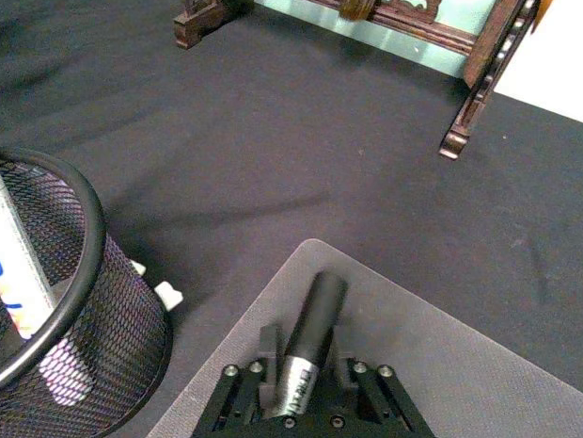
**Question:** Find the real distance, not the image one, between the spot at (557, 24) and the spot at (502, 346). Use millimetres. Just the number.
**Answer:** 230

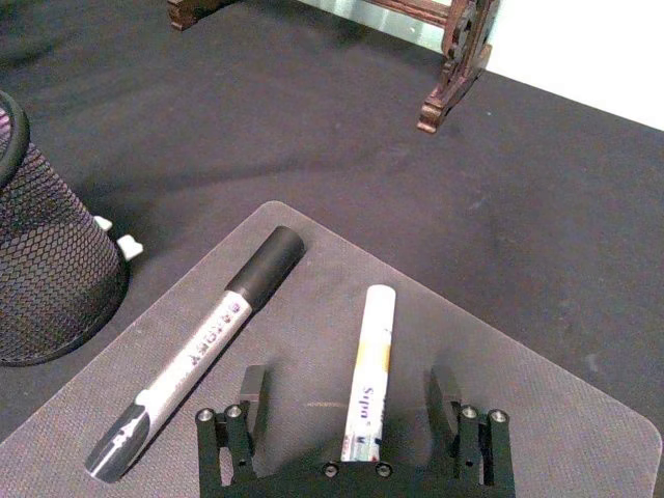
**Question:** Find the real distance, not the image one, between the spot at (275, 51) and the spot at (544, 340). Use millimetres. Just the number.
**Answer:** 305

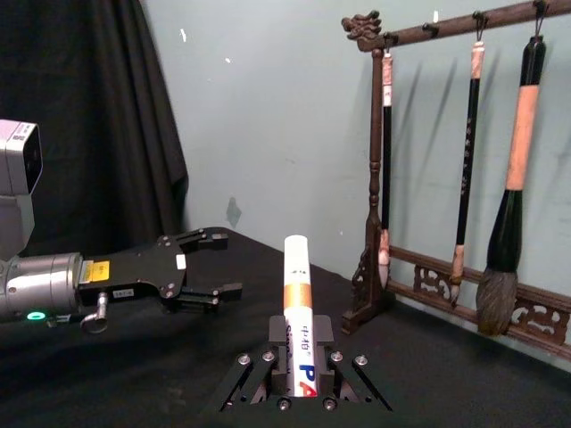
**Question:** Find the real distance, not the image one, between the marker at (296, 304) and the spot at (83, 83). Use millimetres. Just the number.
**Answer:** 895

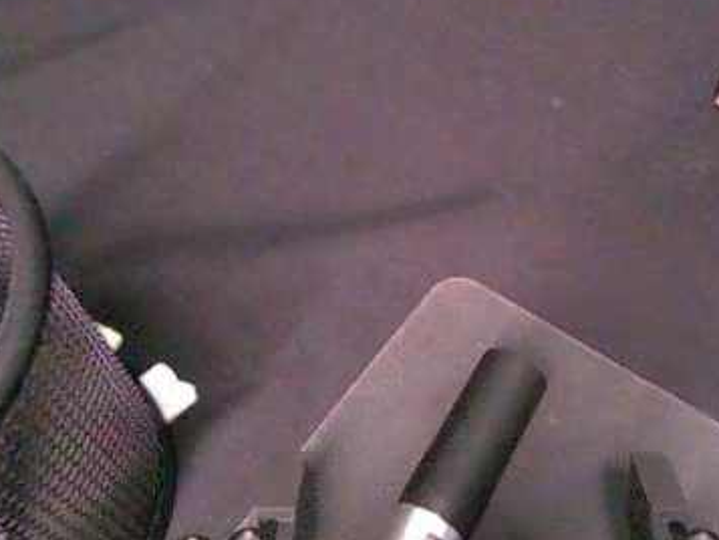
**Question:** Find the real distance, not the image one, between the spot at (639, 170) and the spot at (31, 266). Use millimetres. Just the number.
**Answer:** 196

